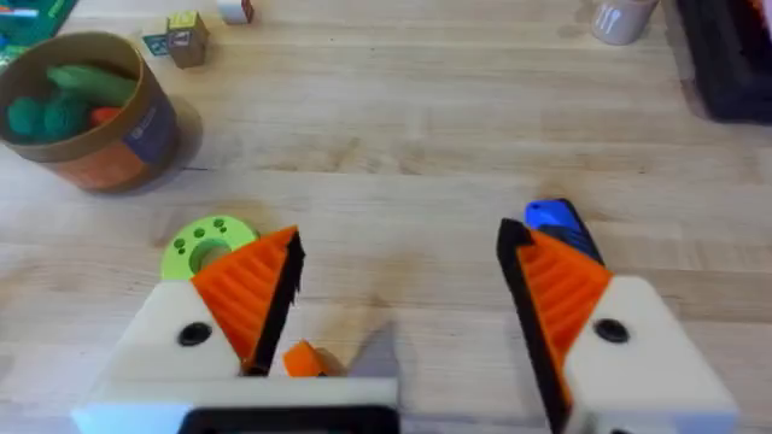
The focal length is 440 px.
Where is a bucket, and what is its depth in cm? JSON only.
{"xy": [111, 158], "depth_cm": 40.1}
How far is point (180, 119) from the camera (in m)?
0.50
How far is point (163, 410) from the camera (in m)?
0.10
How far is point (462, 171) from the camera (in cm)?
46.1
